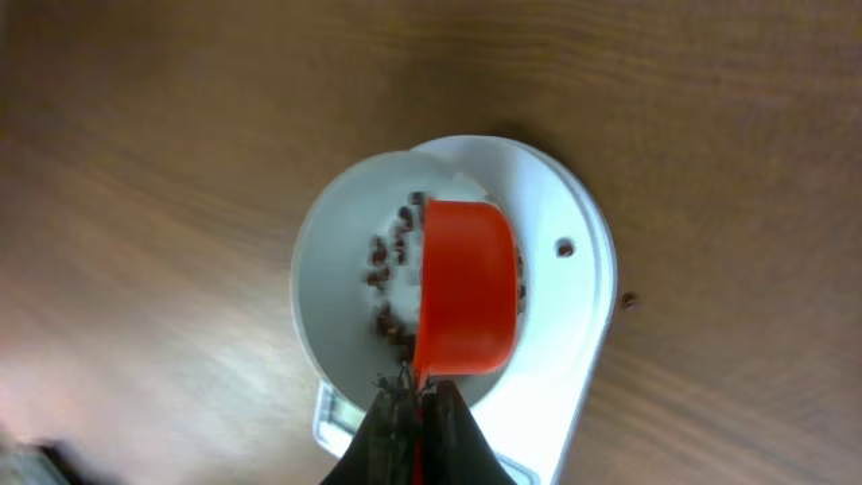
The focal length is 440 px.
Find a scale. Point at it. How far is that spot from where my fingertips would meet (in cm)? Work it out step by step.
Where the fingertips would meet: pixel (426, 402), depth ≈ 9.5 cm
Scale: pixel (525, 415), depth ≈ 22.3 cm
Forward = object depth − fingertip depth = 22.3 − 9.5 = 12.8 cm
Right of the fingertips ≈ 5.1 cm
Down from the fingertips ≈ 5.4 cm
Distance = √(forward² + right² + down²) = √(12.8² + 5.1² + 5.4²) = 14.8 cm
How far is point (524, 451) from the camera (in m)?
0.225
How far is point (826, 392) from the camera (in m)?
0.187
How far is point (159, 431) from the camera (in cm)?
40.1
